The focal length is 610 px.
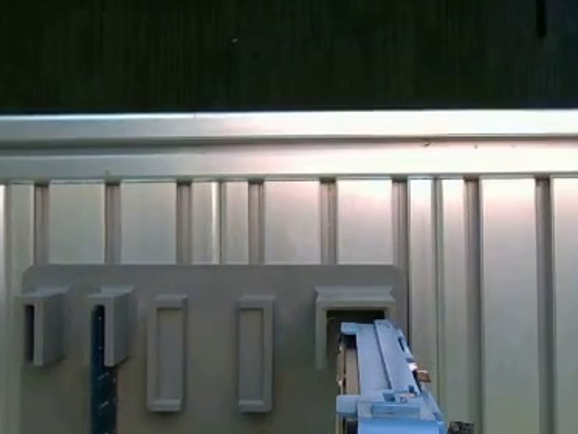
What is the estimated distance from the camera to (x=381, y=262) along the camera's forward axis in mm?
335

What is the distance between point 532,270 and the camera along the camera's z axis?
32.9 centimetres

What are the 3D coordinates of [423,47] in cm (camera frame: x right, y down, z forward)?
(25.5, -32.0, 113.2)

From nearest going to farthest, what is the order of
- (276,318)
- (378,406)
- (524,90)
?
1. (378,406)
2. (276,318)
3. (524,90)

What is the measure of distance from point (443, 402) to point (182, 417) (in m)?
0.142

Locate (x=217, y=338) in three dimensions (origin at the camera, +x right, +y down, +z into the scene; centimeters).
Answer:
(-3.7, 6.5, 33.3)

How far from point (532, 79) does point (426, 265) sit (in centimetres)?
91.7

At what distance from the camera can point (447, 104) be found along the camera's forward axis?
1126mm

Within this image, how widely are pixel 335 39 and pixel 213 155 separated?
865 mm

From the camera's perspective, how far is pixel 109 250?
350 mm

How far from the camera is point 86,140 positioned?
0.350 meters

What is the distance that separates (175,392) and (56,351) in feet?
0.216

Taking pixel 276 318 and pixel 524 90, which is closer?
pixel 276 318

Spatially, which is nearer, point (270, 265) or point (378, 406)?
point (378, 406)

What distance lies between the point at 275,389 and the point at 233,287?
5.9 cm

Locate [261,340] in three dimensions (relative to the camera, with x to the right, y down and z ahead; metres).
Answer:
(-0.014, 0.065, 0.327)

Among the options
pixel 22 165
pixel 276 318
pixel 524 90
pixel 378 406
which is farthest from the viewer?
pixel 524 90

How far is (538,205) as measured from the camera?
332 mm

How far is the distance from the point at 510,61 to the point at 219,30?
21.81 inches

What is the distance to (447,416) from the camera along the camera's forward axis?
328mm

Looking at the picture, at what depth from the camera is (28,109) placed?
1.203 meters

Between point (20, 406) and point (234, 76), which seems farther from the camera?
point (234, 76)

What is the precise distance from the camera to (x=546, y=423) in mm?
327
